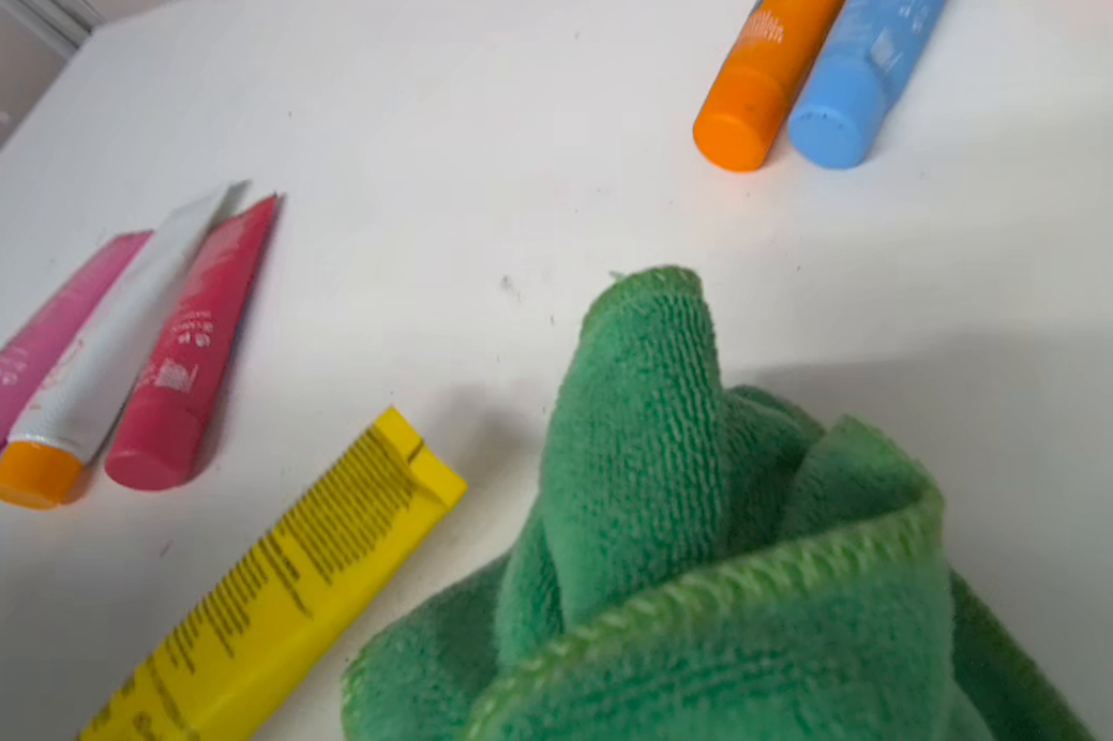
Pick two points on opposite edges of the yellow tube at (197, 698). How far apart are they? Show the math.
Physical size ~ 3.2 cm
Edge pixels: (150, 655), (244, 740)
Size in the image = sqrt((244 - 150)**2 + (740 - 655)**2) = 127 px
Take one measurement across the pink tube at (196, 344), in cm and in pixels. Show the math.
Physical size ~ 12.0 cm
Edge pixels: (140, 488), (251, 208)
Size in the image = sqrt((251 - 140)**2 + (488 - 208)**2) = 301 px
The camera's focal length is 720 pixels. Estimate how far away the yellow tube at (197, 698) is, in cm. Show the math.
Distance from the camera = focal length * physical size / size in the image = 720 * 3.2 / 127 = 18.1 cm
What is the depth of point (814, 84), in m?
0.220
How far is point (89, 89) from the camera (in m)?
0.565
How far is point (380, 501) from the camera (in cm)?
19.2
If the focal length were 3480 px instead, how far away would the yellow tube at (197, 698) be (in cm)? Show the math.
Distance from the camera = focal length * physical size / size in the image = 3480 * 3.2 / 127 = 87.7 cm
